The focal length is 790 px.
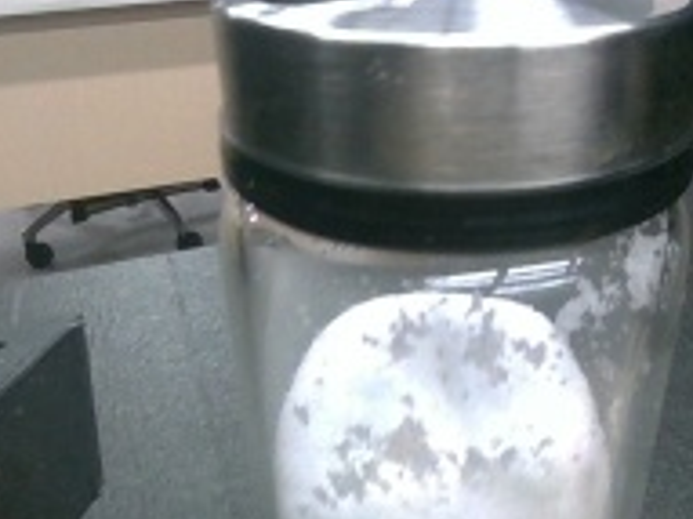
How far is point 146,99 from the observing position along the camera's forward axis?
4.593 ft

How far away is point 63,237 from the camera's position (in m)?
1.96

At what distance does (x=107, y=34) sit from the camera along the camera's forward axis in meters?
1.34

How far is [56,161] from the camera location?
141.9cm

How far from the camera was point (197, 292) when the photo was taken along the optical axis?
1.058ft
